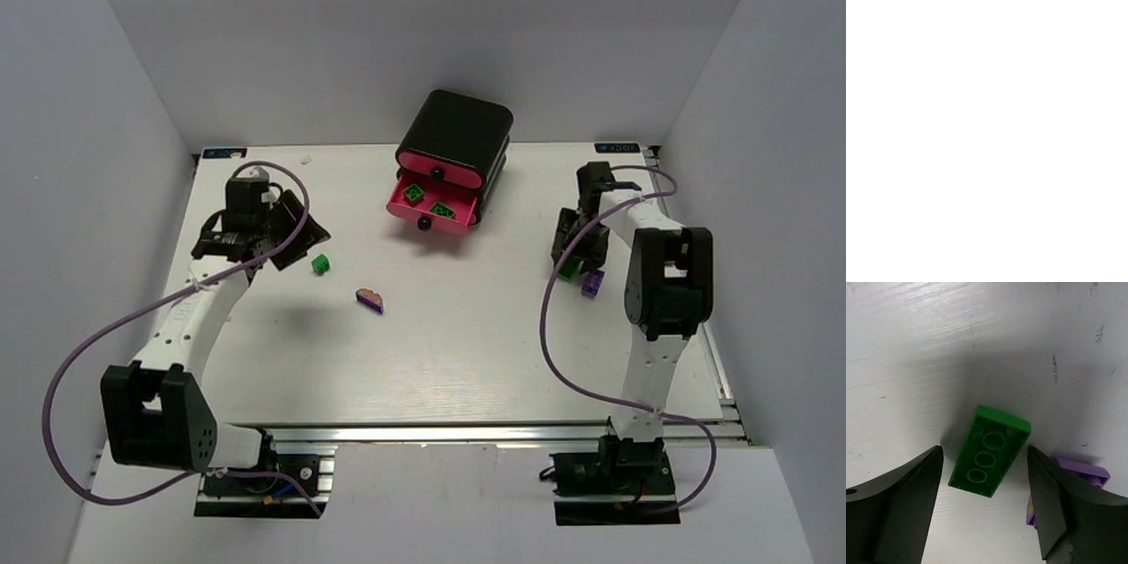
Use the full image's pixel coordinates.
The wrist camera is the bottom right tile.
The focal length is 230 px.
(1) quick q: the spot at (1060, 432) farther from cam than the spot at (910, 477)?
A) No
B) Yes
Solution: B)
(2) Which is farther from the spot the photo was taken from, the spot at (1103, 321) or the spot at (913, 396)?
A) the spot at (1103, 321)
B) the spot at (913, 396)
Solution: B)
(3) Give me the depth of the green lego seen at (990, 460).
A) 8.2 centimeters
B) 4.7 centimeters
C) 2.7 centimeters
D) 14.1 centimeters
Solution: D)
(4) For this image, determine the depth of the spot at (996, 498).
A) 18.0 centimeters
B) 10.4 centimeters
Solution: A)
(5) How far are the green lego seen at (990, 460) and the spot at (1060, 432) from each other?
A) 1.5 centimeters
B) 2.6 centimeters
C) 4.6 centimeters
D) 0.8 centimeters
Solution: C)
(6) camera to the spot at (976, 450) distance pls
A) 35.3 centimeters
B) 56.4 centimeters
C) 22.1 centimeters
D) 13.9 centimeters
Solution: D)
